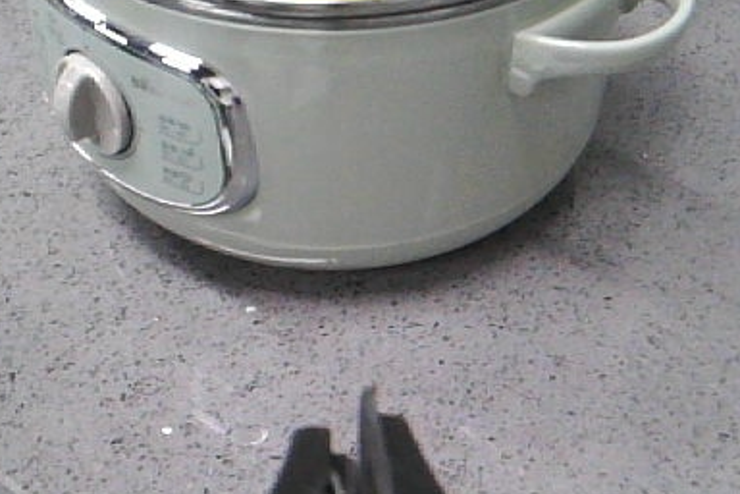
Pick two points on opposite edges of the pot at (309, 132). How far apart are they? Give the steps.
Physical size ≈ 23.1 cm
Edge pixels: (37, 31), (681, 31)
Size in the image = 681 - 37 = 644 px
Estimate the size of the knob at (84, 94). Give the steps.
Physical size ≈ 3.9 cm
Edge pixels: (65, 56), (114, 154)
Size in the image = sqrt((114 - 65)^2 + (154 - 56)^2) = 110 px
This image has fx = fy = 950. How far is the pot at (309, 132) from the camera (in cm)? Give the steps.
Depth = focal length * physical size / size in the image = 950 * 23.1 / 644 = 34.1 cm
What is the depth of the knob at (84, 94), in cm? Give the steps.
Depth = focal length * physical size / size in the image = 950 * 3.9 / 110 = 33.7 cm
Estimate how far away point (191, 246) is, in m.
0.42
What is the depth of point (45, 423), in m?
0.35
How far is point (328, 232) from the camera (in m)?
0.36
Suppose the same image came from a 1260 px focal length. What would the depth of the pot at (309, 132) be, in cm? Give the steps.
Depth = focal length * physical size / size in the image = 1260 * 23.1 / 644 = 45.2 cm
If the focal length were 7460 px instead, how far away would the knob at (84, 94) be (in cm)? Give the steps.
Depth = focal length * physical size / size in the image = 7460 * 3.9 / 110 = 264.5 cm
